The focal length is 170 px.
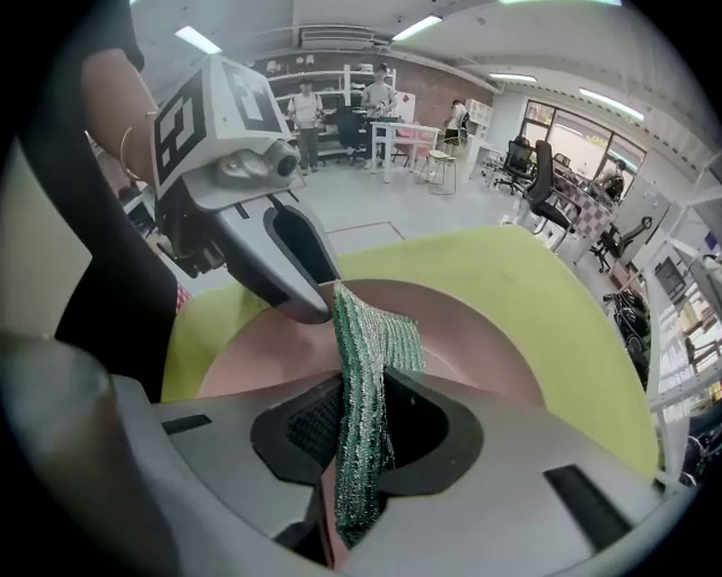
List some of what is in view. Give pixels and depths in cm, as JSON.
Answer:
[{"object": "green scrubber", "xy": [367, 362], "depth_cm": 9.0}]

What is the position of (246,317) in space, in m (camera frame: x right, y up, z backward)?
(-0.133, -0.032, -0.157)

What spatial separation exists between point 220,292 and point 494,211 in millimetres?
2824

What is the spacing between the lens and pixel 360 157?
9.391ft

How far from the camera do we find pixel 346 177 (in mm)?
2353

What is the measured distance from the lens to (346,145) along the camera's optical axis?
2.773 meters

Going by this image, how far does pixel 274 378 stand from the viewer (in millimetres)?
123

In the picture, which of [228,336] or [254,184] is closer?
[254,184]

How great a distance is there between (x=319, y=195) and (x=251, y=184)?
2.343 metres

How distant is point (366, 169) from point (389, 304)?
10.169 feet

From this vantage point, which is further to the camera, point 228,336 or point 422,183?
point 422,183

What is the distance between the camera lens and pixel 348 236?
5.066ft

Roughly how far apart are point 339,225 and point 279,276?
1.678 metres

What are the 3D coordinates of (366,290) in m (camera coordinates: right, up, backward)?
(-0.004, -0.003, -0.151)

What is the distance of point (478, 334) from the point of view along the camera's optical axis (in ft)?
0.422

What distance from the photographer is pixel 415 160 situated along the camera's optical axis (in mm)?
2544

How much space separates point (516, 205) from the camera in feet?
7.177

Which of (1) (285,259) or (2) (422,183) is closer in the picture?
(1) (285,259)
